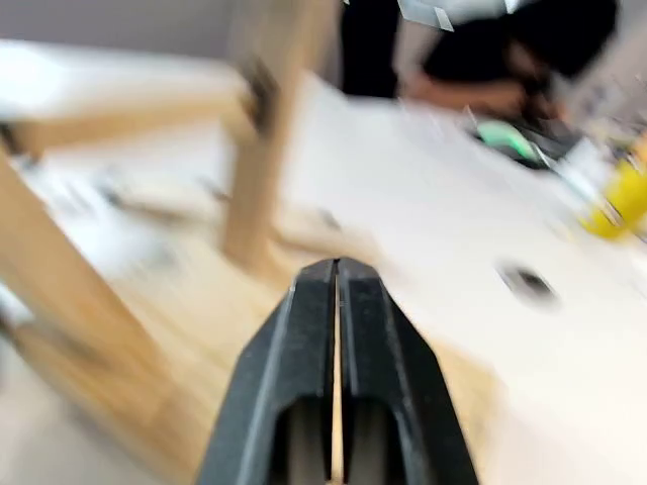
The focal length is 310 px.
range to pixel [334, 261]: 92mm.
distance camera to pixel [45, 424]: 146mm.
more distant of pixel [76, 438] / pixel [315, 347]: Pixel [76, 438].
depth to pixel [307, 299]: 70mm.
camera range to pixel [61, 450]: 141mm.
